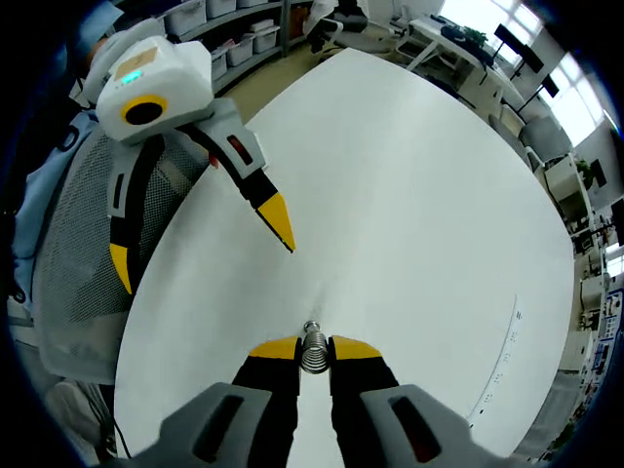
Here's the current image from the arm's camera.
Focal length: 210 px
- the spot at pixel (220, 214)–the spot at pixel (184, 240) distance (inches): 2.3
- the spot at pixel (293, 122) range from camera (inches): 10.9
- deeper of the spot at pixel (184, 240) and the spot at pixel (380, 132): spot at pixel (380, 132)
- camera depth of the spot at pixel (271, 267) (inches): 8.8
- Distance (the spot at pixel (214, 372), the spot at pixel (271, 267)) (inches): 5.9
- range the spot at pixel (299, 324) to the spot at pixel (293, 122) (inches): 11.1
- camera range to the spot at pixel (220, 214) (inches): 9.2
